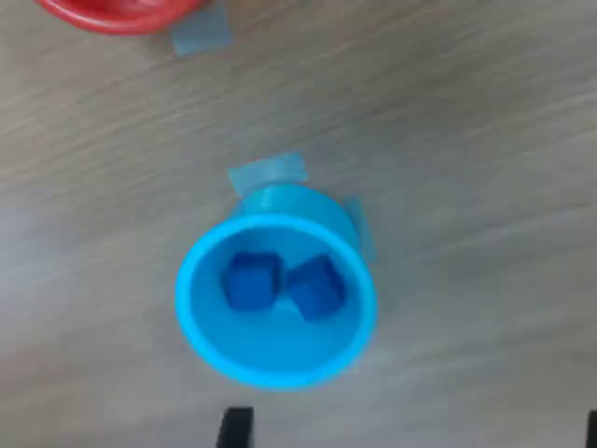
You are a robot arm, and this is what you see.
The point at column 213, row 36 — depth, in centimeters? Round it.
Roughly 30 centimeters
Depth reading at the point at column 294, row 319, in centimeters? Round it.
Roughly 35 centimeters
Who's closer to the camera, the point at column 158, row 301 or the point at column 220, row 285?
The point at column 220, row 285
